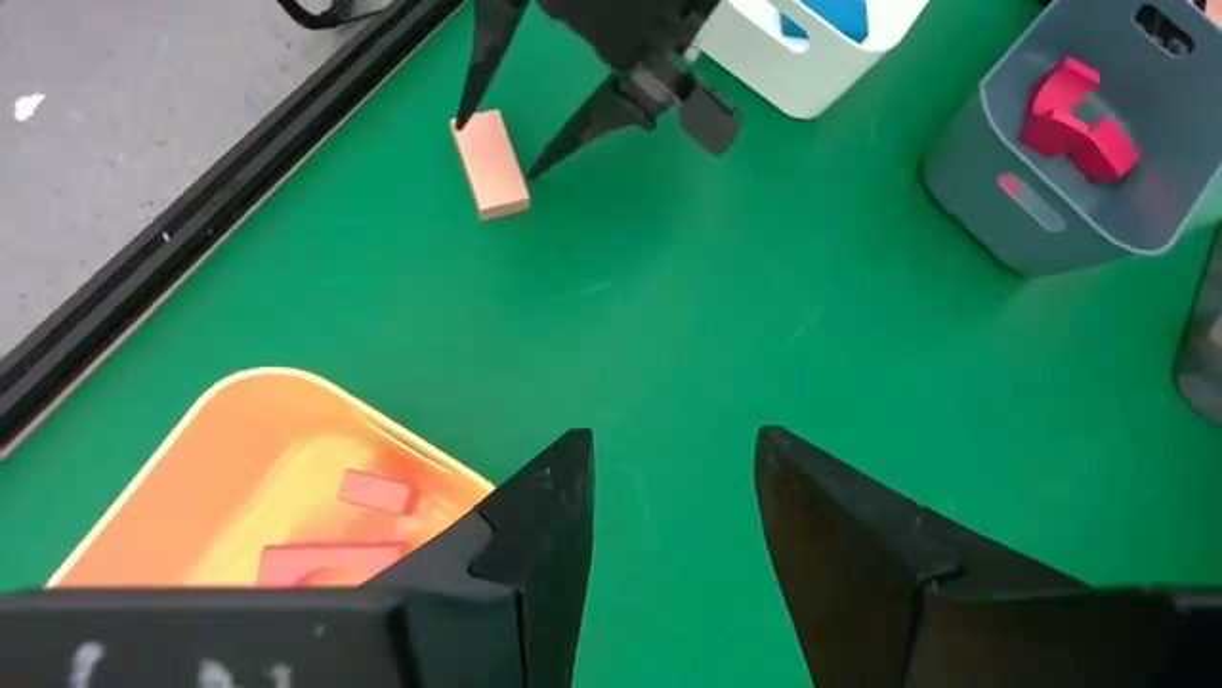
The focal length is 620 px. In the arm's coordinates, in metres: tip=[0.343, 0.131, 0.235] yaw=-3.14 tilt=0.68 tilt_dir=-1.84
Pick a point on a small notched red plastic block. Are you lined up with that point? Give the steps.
Small notched red plastic block: pixel (371, 490)
Spot straight below the gripper: (543, 512)
Error right in the picture ≈ -0.083 m
Error up in the picture ≈ 0.007 m
Picture right, in the arm's axes = (cos(yaw), sin(yaw)) = (cos(-3.14), sin(-3.14)) = (-1.000, -0.002)
Picture up, in the arm's axes = (-sin(yaw), cos(yaw)) = (0.002, -1.000)
Move = error right * picture right + error up * picture up = -0.083 * (-1.000, -0.002) + 0.007 * (0.002, -1.000) = (0.083, -0.007) m
Target = tip + move = (0.343, 0.131) + (0.083, -0.007) = (0.426, 0.124) m
Distance to move = sqrt(0.083^2 + (-0.007)^2) = 0.083 m
Lined up (within 0.02 m)? 0.083 >= 0.02, so no
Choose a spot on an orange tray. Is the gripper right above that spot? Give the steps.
Orange tray: pixel (291, 490)
Spot straight below the gripper: (543, 512)
Error right in the picture ≈ -0.125 m
Error up in the picture ≈ 0.008 m
Picture right, in the arm's axes = (cos(yaw), sin(yaw)) = (cos(-3.14), sin(-3.14)) = (-1.000, -0.002)
Picture up, in the arm's axes = (-sin(yaw), cos(yaw)) = (0.002, -1.000)
Move = error right * picture right + error up * picture up = -0.125 * (-1.000, -0.002) + 0.008 * (0.002, -1.000) = (0.125, -0.008) m
Target = tip + move = (0.343, 0.131) + (0.125, -0.008) = (0.468, 0.123) m
Distance to move = sqrt(0.125^2 + (-0.008)^2) = 0.125 m
Lined up (within 0.02 m)? 0.125 >= 0.02, so no
